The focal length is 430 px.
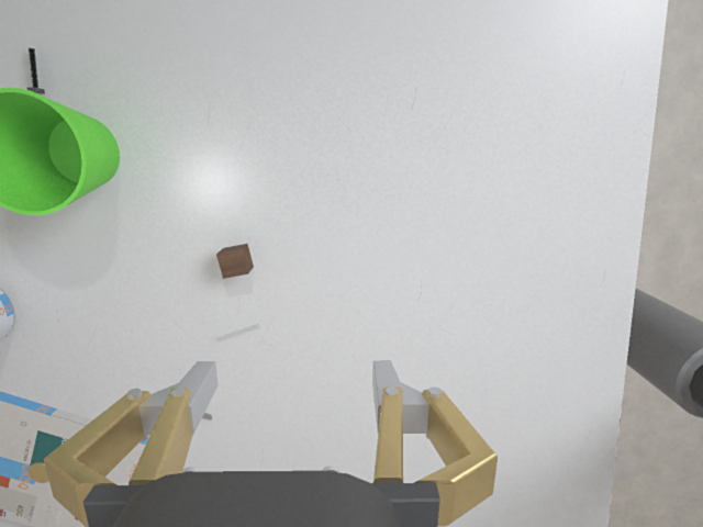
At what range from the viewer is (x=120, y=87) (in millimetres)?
366

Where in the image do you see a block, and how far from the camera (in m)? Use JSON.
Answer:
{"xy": [235, 260], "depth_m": 0.385}

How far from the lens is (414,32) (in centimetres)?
35.7

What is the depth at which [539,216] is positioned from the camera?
401mm

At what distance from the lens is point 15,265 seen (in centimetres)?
40.8

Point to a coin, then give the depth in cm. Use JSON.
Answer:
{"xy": [38, 472], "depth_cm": 45.7}

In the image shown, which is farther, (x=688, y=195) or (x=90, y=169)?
(x=688, y=195)

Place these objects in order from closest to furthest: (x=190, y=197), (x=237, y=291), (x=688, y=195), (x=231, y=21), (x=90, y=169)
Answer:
(x=90, y=169) → (x=231, y=21) → (x=190, y=197) → (x=237, y=291) → (x=688, y=195)

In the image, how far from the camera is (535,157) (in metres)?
0.386

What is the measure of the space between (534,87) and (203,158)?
0.299 m

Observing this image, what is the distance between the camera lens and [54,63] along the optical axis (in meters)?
0.360

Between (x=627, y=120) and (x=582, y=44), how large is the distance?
7.9cm

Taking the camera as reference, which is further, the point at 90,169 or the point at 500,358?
the point at 500,358

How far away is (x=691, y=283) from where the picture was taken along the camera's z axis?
1219 millimetres

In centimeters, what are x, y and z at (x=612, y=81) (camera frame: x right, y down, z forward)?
(22.7, -15.8, 37.0)

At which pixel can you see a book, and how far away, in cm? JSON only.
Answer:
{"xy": [29, 447], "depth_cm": 45.1}

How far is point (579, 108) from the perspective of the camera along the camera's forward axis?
1.231ft

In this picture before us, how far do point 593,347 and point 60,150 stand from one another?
0.544 meters

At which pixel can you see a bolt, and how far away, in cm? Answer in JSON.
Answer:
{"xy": [34, 74], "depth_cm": 35.6}

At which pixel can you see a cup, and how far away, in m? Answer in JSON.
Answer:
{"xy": [49, 154], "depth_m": 0.377}

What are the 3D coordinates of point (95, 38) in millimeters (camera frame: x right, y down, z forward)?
(-215, -188, 356)

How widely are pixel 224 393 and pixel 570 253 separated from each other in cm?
37.8
